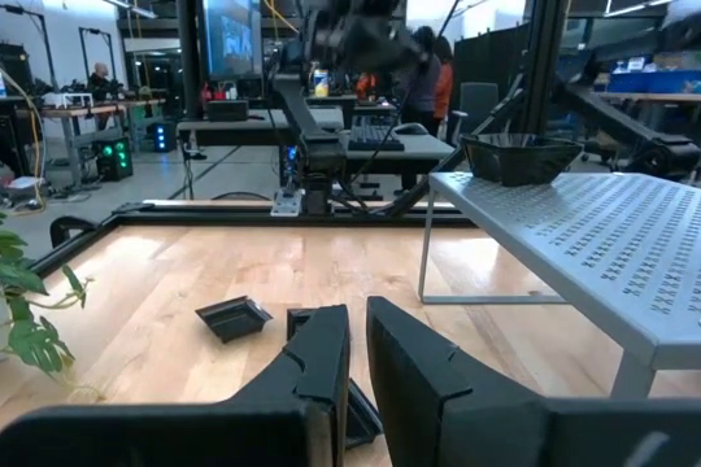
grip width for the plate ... 5.7cm
